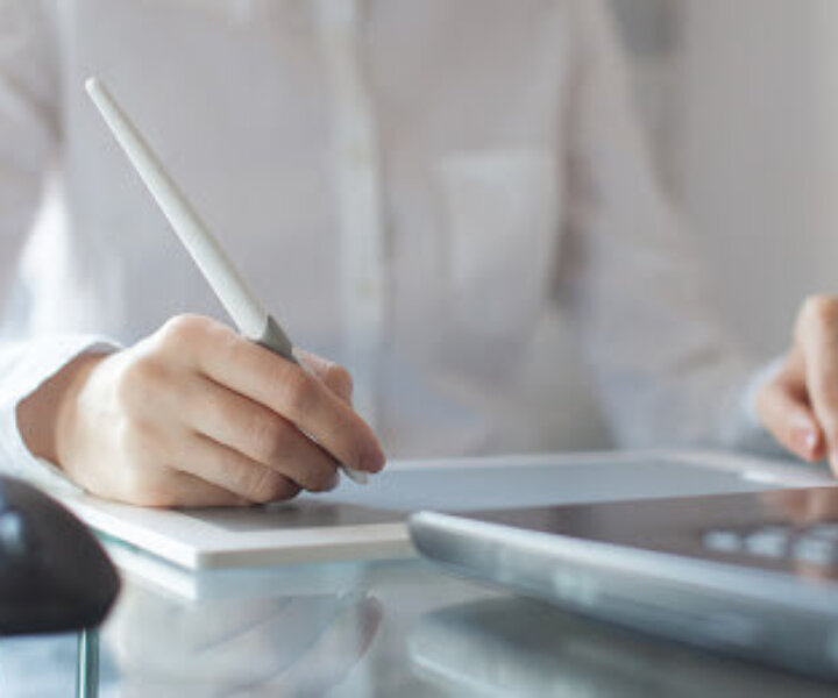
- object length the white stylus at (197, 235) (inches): 6.8
